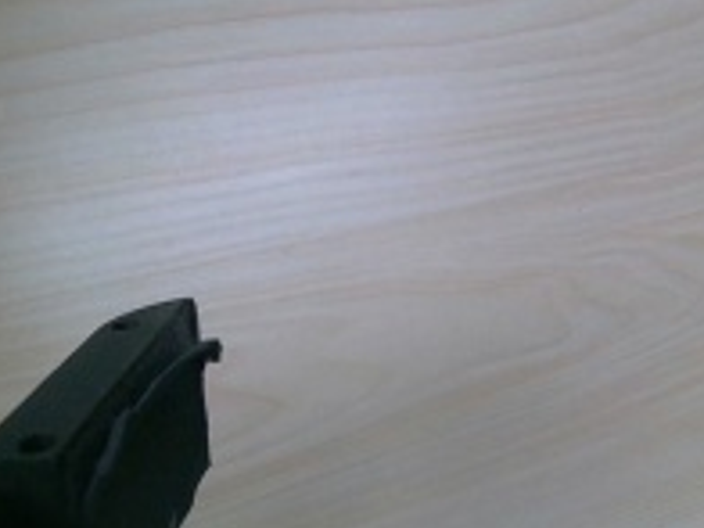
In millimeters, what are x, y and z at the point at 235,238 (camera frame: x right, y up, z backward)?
(-39, 8, -268)

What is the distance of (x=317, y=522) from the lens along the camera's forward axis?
26.9cm

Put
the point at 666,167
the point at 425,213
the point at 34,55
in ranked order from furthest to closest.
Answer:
the point at 666,167
the point at 425,213
the point at 34,55

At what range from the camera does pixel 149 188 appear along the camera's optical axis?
0.262 m

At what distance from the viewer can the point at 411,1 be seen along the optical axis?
0.958 ft

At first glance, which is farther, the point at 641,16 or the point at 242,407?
the point at 641,16

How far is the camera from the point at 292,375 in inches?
10.65

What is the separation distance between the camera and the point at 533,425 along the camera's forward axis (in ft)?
0.960

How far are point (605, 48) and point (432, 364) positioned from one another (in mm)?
146

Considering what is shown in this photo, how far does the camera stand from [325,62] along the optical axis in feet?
0.925

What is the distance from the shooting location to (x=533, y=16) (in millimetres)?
305

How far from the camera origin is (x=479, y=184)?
294 mm

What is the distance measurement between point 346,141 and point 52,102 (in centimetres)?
9.7

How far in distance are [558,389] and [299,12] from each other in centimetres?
16.9

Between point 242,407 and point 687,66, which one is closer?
point 242,407

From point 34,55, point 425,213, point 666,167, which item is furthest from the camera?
point 666,167

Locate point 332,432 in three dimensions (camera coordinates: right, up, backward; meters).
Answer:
(-0.007, -0.059, -0.273)

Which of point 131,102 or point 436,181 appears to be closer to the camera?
point 131,102

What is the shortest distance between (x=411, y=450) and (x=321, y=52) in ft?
0.480

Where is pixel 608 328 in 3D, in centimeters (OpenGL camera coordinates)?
(10.2, -2.6, -30.3)

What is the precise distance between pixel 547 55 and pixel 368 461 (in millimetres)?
170

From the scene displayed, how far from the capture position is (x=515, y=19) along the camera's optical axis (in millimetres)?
303
